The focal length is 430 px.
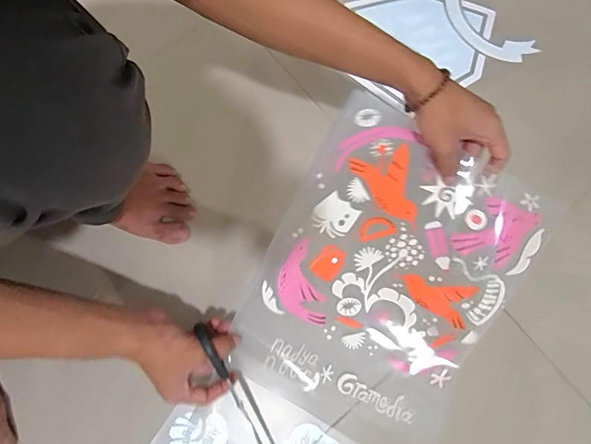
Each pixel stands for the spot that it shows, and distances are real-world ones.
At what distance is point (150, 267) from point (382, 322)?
32.2 cm

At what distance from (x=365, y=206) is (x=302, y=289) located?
13.0 centimetres

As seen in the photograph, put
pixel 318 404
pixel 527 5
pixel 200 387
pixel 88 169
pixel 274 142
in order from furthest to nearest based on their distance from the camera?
pixel 527 5
pixel 274 142
pixel 318 404
pixel 200 387
pixel 88 169

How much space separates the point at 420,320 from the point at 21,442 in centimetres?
52.6

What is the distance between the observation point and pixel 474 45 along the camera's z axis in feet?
2.293

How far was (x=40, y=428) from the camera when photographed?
1.795 ft

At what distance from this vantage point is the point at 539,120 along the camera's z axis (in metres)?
0.704

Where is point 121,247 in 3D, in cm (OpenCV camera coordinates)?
(-24.4, 3.5, 59.3)

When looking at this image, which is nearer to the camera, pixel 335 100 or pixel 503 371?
pixel 503 371

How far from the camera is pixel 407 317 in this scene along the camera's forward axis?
0.566 m

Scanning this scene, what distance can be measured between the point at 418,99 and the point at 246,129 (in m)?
0.304

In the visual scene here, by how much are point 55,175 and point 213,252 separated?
357mm

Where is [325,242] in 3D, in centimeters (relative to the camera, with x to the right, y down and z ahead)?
(3.6, 2.4, 53.5)

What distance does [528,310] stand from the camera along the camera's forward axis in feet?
1.980

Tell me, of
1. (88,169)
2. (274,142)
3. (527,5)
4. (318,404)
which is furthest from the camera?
(527,5)

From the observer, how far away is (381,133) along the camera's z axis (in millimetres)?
491

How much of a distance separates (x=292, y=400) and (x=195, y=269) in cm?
21.6

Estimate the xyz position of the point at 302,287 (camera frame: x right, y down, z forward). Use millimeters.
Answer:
(8, 81, 544)

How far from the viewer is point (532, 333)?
1.972 ft

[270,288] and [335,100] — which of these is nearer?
[270,288]

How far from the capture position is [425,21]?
719mm

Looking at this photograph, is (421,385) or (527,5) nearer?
(421,385)

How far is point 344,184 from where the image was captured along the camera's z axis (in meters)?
0.515
